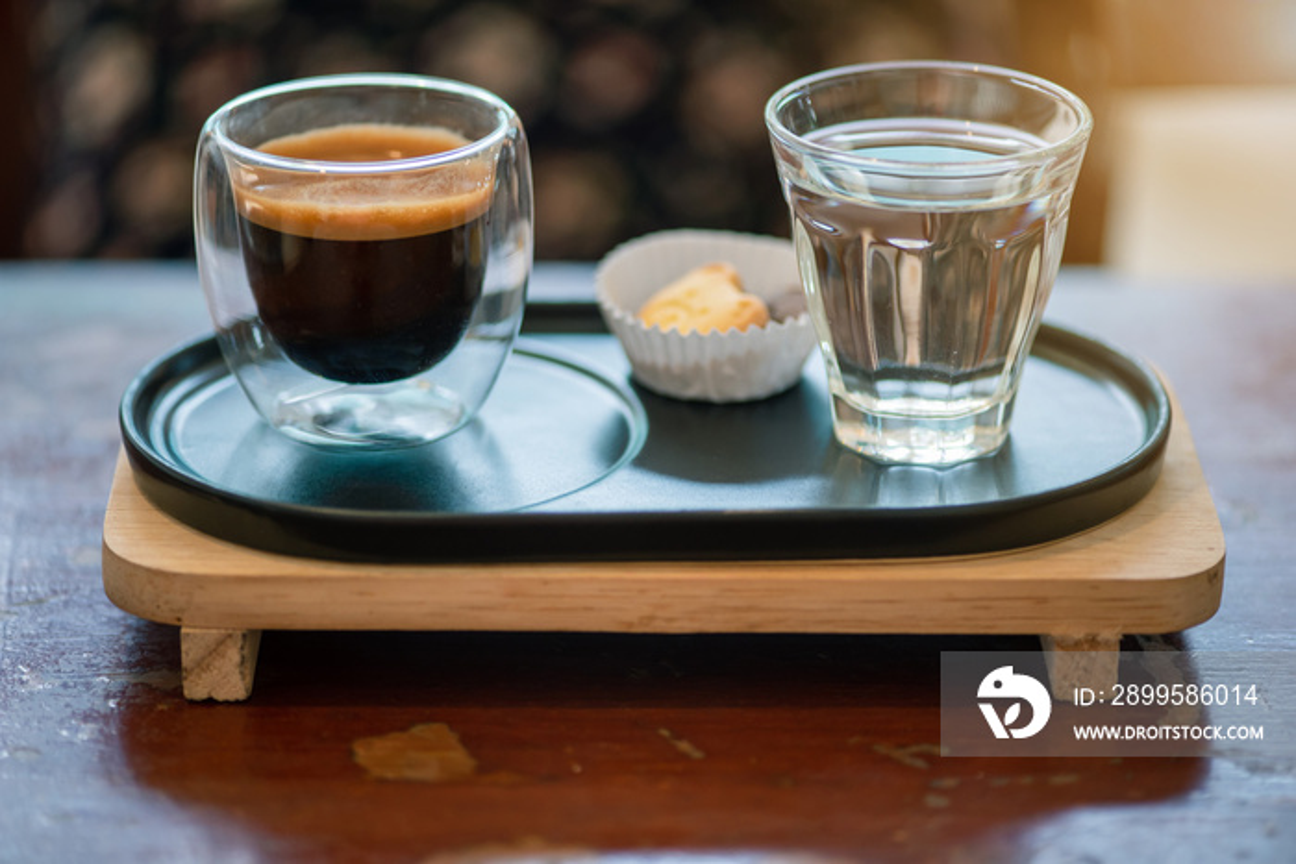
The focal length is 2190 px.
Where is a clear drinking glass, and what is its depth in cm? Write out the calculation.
Position in the image: (928, 241)
Opposite edges: (924, 463), (928, 63)
Size in the image = √((928 − 924)² + (463 − 63)²) = 400 px
Actual size ≈ 8.1 cm
Distance from the camera = focal length × actual size ÷ size in the image = 2190 × 8.1 ÷ 400 = 44.3 cm
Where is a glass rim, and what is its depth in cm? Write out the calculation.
Position in the image: (932, 167)
Opposite edges: (765, 115), (1091, 123)
Size in the image = √((1091 − 765)² + (123 − 115)²) = 326 px
Actual size ≈ 6.5 cm
Distance from the camera = focal length × actual size ÷ size in the image = 2190 × 6.5 ÷ 326 = 43.7 cm
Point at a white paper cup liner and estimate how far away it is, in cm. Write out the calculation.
Position in the image: (715, 348)
Opposite edges: (597, 271), (804, 359)
Size in the image = √((804 − 597)² + (359 − 271)²) = 225 px
Actual size ≈ 4.9 cm
Distance from the camera = focal length × actual size ÷ size in the image = 2190 × 4.9 ÷ 225 = 47.7 cm
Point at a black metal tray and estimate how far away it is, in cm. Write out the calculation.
Position in the image: (647, 467)
Opposite edges: (136, 467), (1158, 459)
Size in the image = √((1158 − 136)² + (467 − 459)²) = 1022 px
Actual size ≈ 20.6 cm
Distance from the camera = focal length × actual size ÷ size in the image = 2190 × 20.6 ÷ 1022 = 44.1 cm
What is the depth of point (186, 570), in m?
0.414
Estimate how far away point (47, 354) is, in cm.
57.4
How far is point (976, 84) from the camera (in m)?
0.466
